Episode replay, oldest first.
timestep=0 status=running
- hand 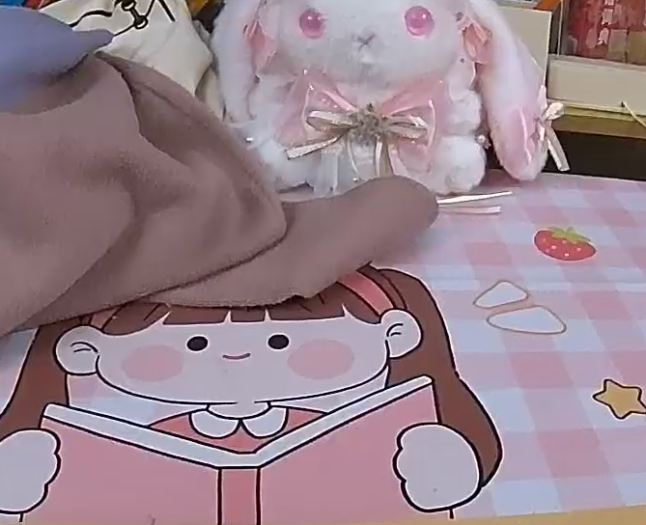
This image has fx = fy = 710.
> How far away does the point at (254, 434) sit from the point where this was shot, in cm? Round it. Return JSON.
{"estimate_cm": 27}
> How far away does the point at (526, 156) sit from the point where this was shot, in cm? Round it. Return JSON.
{"estimate_cm": 45}
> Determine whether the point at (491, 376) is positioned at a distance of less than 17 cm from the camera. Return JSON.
{"estimate": false}
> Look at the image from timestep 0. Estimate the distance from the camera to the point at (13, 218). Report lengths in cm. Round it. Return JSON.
{"estimate_cm": 31}
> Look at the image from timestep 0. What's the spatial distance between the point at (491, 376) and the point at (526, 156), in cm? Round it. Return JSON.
{"estimate_cm": 19}
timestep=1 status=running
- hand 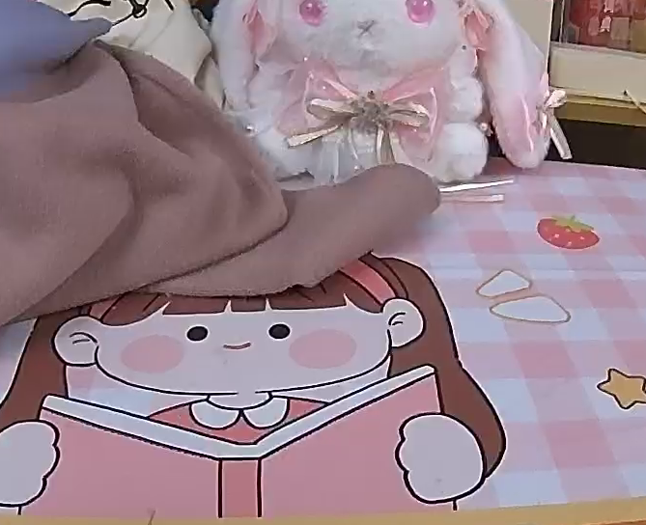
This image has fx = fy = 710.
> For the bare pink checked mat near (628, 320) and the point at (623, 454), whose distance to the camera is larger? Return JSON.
{"estimate": "bare pink checked mat near (628, 320)"}
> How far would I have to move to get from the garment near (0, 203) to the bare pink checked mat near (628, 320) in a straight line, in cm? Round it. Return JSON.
{"estimate_cm": 31}
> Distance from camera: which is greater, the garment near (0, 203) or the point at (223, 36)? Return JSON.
{"estimate": "point at (223, 36)"}
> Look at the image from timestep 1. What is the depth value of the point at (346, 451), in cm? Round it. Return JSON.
{"estimate_cm": 26}
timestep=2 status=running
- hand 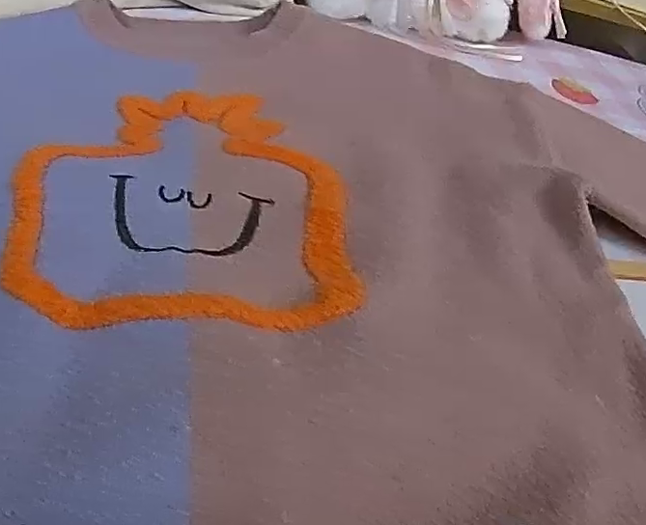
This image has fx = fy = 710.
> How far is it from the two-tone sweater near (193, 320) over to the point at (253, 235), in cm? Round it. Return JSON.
{"estimate_cm": 6}
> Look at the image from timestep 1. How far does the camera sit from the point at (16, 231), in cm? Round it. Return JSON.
{"estimate_cm": 31}
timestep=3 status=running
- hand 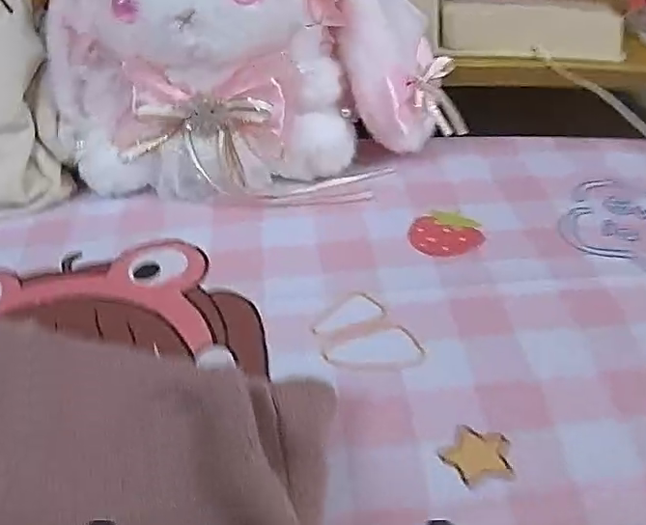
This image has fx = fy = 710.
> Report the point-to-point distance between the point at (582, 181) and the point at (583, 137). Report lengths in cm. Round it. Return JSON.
{"estimate_cm": 10}
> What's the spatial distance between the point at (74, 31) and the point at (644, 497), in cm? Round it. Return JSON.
{"estimate_cm": 35}
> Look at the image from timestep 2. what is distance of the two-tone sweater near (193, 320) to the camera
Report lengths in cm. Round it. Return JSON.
{"estimate_cm": 24}
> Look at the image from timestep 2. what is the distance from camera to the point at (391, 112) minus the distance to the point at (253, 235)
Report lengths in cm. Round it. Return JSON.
{"estimate_cm": 11}
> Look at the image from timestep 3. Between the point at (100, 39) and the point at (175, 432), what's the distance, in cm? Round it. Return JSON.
{"estimate_cm": 22}
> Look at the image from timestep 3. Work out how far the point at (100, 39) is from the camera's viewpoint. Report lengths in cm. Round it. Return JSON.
{"estimate_cm": 35}
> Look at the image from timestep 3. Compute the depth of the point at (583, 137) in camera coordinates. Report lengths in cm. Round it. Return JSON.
{"estimate_cm": 48}
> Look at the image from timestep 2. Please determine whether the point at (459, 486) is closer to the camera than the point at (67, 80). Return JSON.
{"estimate": true}
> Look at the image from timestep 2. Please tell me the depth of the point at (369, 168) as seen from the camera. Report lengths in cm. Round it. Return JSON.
{"estimate_cm": 35}
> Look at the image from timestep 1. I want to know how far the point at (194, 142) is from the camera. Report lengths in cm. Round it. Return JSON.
{"estimate_cm": 39}
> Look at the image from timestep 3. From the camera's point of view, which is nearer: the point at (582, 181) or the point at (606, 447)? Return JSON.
{"estimate": "point at (606, 447)"}
